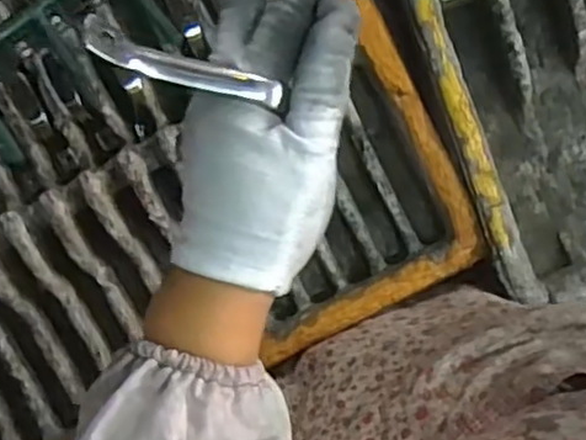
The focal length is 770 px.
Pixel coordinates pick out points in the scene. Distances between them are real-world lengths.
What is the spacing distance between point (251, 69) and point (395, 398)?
23.1 cm

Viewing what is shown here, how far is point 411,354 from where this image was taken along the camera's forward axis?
19.40 inches

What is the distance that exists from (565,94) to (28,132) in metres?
0.433

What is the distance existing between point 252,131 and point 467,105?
0.301 m

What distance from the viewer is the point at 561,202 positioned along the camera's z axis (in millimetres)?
632

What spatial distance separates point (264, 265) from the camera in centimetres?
31.4

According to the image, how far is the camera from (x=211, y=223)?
31.5 centimetres

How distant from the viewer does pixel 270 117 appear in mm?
311

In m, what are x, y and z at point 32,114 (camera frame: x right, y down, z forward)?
(-0.204, -0.082, 0.616)

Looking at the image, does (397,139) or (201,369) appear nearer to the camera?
(201,369)

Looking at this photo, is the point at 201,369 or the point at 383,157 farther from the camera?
the point at 383,157

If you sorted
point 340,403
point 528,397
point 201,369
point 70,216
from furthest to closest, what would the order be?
point 70,216 → point 340,403 → point 528,397 → point 201,369

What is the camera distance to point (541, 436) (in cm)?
32.9

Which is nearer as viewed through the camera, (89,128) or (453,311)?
(453,311)

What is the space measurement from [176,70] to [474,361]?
0.815 ft

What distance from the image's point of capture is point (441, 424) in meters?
0.408

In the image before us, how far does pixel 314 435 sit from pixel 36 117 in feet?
1.100

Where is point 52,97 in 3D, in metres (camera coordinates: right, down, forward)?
(-0.185, -0.093, 0.607)

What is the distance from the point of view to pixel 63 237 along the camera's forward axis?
0.596m

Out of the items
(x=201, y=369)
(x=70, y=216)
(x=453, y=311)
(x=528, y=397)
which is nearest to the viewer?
(x=201, y=369)

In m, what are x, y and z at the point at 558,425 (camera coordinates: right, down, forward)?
(0.118, 0.092, 0.331)

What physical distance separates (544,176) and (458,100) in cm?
12.4

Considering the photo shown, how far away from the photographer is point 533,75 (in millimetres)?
635
